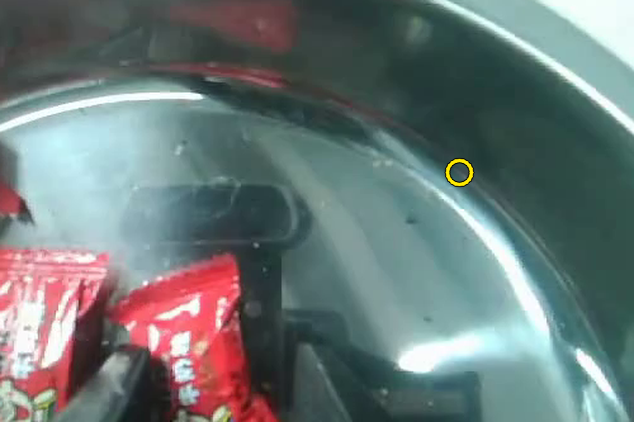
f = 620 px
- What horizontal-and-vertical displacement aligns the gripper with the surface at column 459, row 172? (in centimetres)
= right 4.7, up 3.7
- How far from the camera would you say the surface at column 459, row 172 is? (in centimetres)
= 12.6
